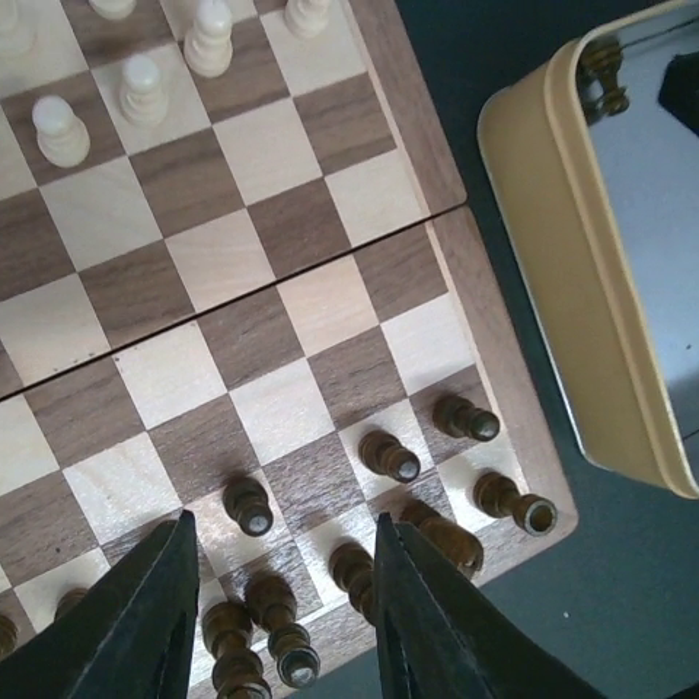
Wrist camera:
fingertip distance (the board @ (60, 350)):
12.3 centimeters
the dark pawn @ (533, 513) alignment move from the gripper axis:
right 8.5 centimeters / down 6.5 centimeters
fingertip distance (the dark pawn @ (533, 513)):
13.7 centimeters
